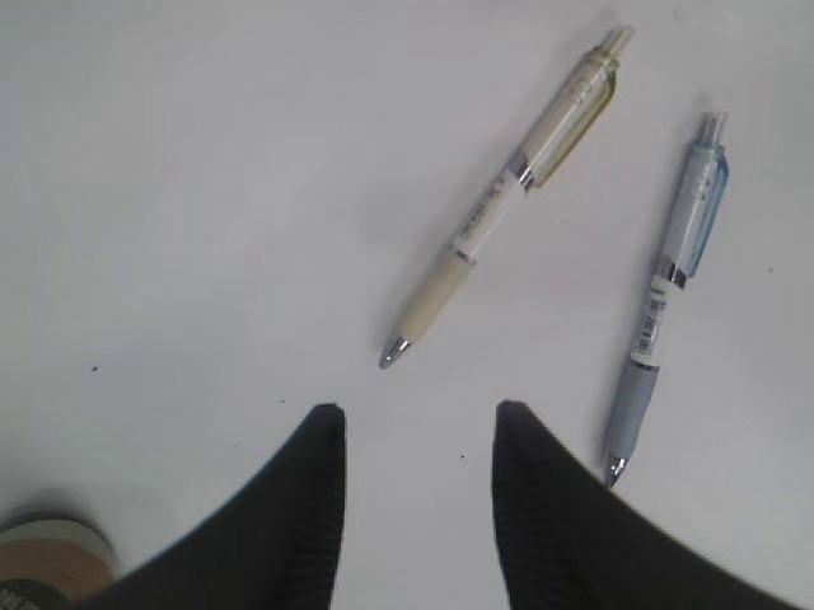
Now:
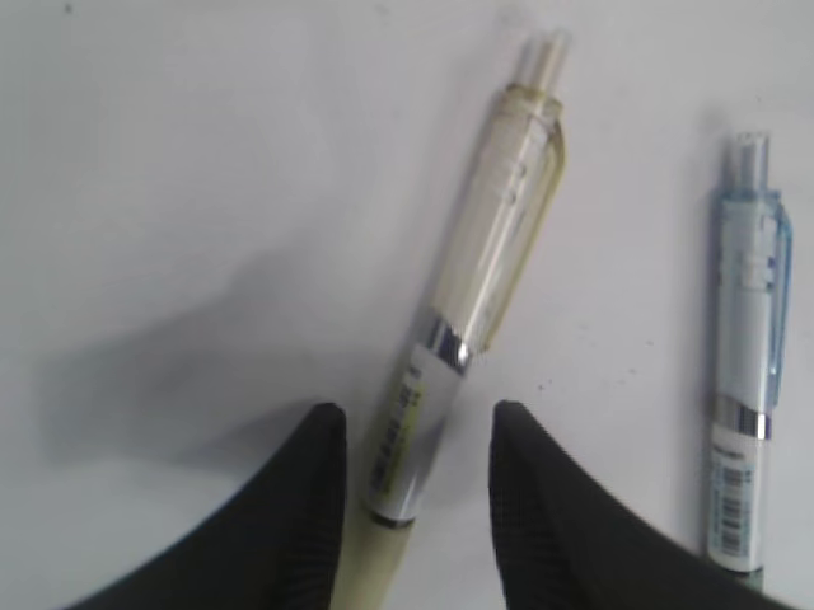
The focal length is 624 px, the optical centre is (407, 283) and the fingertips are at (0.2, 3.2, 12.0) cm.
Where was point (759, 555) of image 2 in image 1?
[658, 359]
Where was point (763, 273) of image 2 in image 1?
[703, 189]
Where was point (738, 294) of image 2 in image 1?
[686, 199]
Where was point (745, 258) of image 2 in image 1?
[696, 179]
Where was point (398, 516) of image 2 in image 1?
[469, 255]
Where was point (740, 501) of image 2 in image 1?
[655, 320]
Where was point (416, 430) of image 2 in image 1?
[493, 212]
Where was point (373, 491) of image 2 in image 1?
[460, 238]
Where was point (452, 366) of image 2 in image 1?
[520, 182]
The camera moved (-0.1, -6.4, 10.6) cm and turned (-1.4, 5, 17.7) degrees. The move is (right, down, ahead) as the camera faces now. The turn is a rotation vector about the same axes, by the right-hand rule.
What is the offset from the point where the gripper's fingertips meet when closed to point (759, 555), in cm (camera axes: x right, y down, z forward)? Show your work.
Match in image 1: (658, 359)
Lens distortion: small
Corrected for the turn = (658, 359) rotated by (1.4, -5, -17.7) degrees = (606, 273)
Shift in y = 273 - 555 = -282 px
Pixels from centre = 273 - 283 = -10 px
Depth = (focal length * move down - pixels from centre * move ahead) / shift = (624 * (-6.4) - (-10) * 10.6) / (-282) = (-3993.6 - (-106)) / (-282) = -3887.6 / (-282) = 13.8 cm
Right of the camera = (x - centre x) * depth / focal length = (759 - 407) * 13.8 / 624 = 7.8 cm
Down from the camera = (y - centre y) * depth / focal length = (555 - 283) * 13.8 / 624 = 6.0 cm
From the fingertips = (right, down, depth) - fingertips = (7.8, 6.0, 13.8) - (0.2, 3.2, 12.0) = (7.6, 2.8, 1.8) cm
Between the fingers? no
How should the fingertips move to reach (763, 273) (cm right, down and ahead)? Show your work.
Match in image 1: (703, 189)
Lens distortion: small
Corrected for the turn = (703, 189) rotated by (1.4, -5, -17.7) degrees = (598, 102)
Shift in y = 102 - 273 = -171 px
Pixels from centre = 102 - 283 = -181 px
Depth = (focal length * move down - pixels from centre * move ahead) / shift = (624 * (-6.4) - (-181) * 10.6) / (-171) = (-3993.6 - (-1918.6)) / (-171) = -2075 / (-171) = 12.1 cm
Right of the camera = (x - centre x) * depth / focal length = (763 - 407) * 12.1 / 624 = 6.9 cm
Down from the camera = (y - centre y) * depth / focal length = (273 - 283) * 12.1 / 624 = -0.2 cm
From the fingertips = (right, down, depth) - fingertips = (6.9, -0.2, 12.1) - (0.2, 3.2, 12.0) = (6.7, -3.4, 0.1) cm
Between the fingers? no
